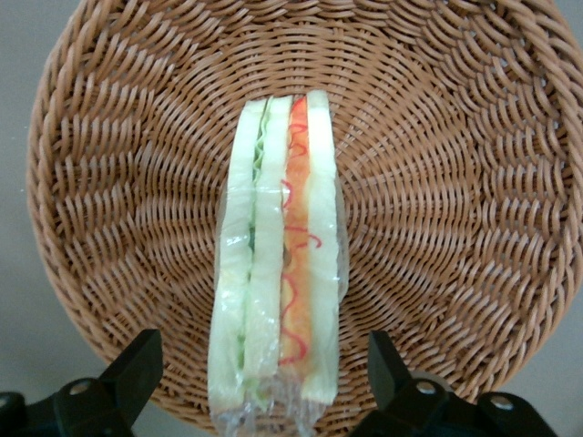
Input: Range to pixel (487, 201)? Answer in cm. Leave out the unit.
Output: 21.2
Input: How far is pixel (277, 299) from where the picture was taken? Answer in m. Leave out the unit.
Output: 0.135
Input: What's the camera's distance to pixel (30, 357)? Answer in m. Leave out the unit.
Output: 0.279
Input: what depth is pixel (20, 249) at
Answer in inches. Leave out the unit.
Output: 10.1
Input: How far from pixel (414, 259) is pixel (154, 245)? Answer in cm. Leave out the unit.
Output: 17.0
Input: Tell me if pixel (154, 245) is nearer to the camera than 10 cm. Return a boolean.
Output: false
